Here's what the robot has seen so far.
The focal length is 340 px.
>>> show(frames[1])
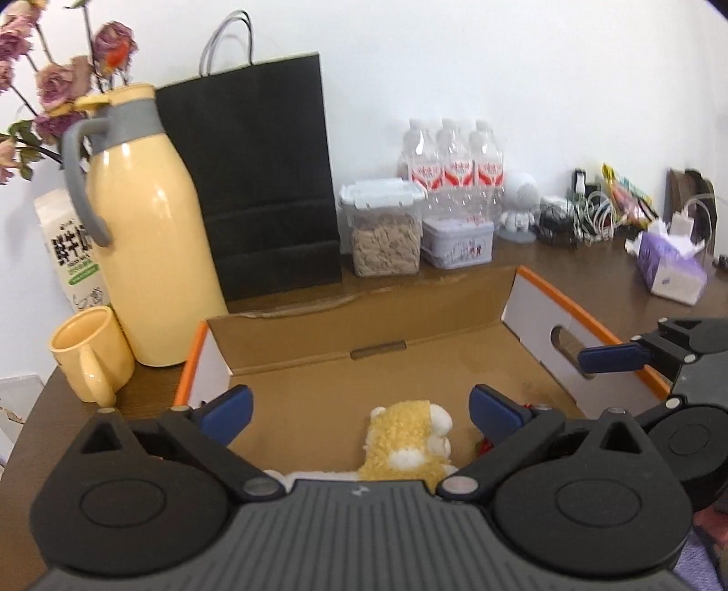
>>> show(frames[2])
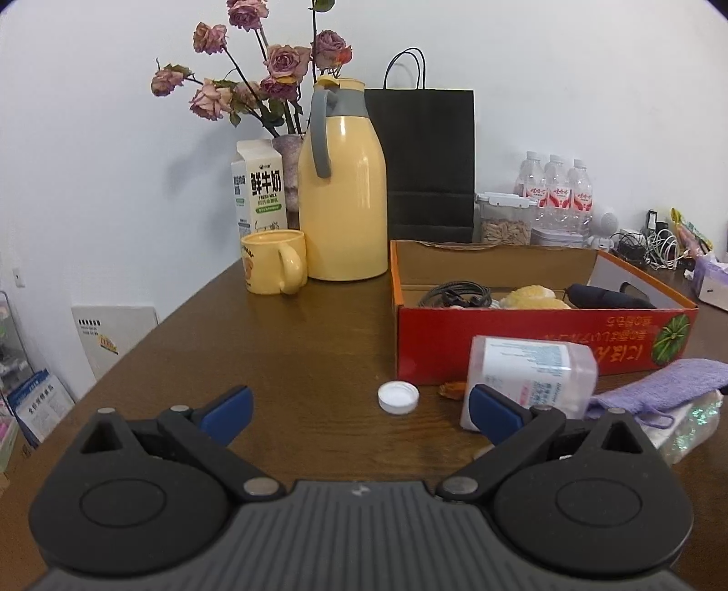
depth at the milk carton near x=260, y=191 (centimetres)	55
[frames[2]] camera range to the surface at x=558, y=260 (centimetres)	44
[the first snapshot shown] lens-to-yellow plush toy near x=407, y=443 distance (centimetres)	19
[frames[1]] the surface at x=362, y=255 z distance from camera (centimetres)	49
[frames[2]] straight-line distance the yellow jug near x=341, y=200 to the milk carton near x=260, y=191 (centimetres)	17
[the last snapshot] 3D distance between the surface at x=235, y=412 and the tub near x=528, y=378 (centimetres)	16
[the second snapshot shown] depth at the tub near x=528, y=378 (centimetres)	18
